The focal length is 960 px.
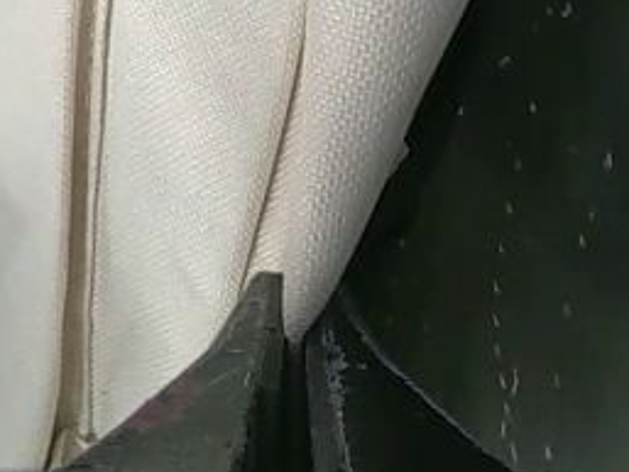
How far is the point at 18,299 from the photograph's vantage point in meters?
0.19

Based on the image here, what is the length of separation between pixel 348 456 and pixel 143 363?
9.9cm

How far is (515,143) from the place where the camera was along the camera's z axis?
0.624 ft

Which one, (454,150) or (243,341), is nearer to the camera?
(243,341)

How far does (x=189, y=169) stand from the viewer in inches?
6.41

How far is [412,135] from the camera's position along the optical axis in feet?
0.69

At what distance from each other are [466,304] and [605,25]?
6.8cm

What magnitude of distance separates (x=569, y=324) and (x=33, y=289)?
105mm

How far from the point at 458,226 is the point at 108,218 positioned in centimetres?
7.4

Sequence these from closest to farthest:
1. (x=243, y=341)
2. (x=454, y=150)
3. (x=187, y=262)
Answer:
(x=243, y=341) < (x=187, y=262) < (x=454, y=150)

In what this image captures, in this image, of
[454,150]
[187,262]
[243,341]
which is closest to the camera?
[243,341]

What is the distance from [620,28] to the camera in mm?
168

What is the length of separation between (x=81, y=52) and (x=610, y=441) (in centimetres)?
12.5

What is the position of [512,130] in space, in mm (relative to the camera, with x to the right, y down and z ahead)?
(40, -21, 190)

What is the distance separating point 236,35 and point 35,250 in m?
0.06

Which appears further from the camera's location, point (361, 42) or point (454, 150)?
point (454, 150)

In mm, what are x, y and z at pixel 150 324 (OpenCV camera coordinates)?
(-29, 15, 172)

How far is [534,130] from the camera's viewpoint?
18.7 centimetres

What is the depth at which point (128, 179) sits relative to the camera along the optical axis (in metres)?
0.17

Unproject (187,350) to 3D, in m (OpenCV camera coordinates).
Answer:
(-0.022, 0.019, 0.166)

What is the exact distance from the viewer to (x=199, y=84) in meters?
0.16

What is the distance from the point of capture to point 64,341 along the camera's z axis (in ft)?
0.62
